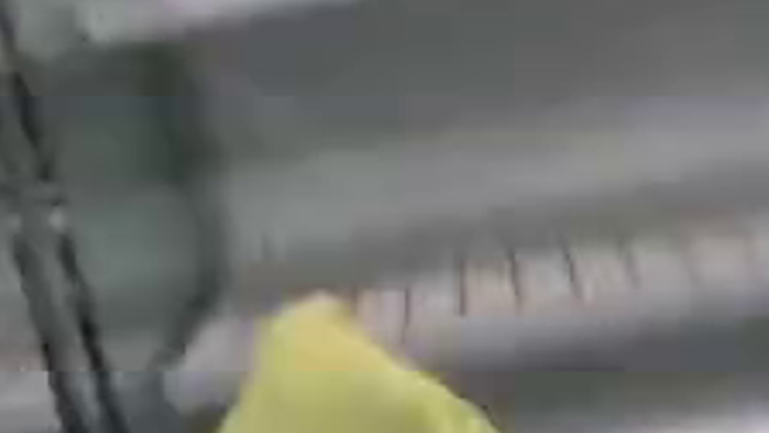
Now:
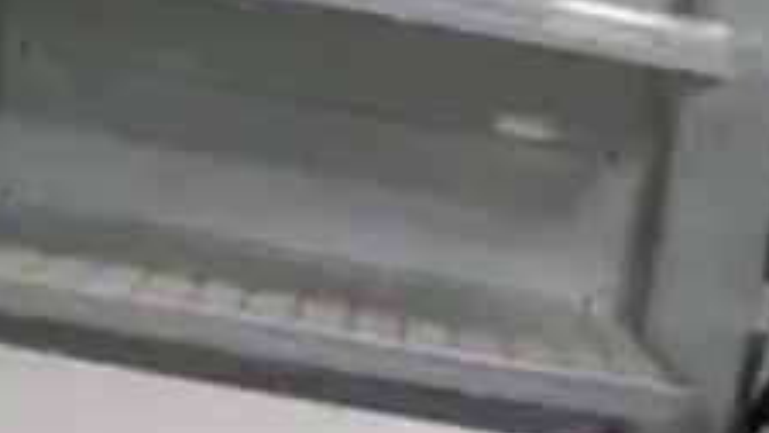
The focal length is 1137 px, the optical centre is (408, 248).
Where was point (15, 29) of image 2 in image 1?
[214, 81]
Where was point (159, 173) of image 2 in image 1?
[405, 167]
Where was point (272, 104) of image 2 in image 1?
[492, 56]
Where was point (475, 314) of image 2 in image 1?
out of view
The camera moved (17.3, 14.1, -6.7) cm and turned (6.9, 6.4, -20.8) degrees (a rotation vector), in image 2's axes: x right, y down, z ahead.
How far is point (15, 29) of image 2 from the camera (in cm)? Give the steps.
Match in image 1: (214, 81)
Lens distortion: small
With the camera's turn undone = (214, 81) rotated by (-6.9, -6.4, 20.8) degrees = (135, 133)
Disparity in x = 135 - 15 = 120 px
Pixels from centre = 135 - 408 = -273 px
Depth = (focal length * move right - pixels from centre * move ahead) / disparity = (1137 * 17.3 - (-273) * (-6.7)) / 120 = (19670.1 - 1829.1) / 120 = 17841 / 120 = 148.7 cm
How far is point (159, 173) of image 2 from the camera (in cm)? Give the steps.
Match in image 1: (405, 167)
Lens distortion: small
With the camera's turn undone = (405, 167) rotated by (-6.9, -6.4, 20.8) degrees = (285, 282)
Disparity in x = 285 - 159 = 126 px
Pixels from centre = 285 - 408 = -123 px
Depth = (focal length * move right - pixels from centre * move ahead) / disparity = (1137 * 17.3 - (-123) * (-6.7)) / 126 = (19670.1 - 824.1) / 126 = 18846 / 126 = 149.6 cm
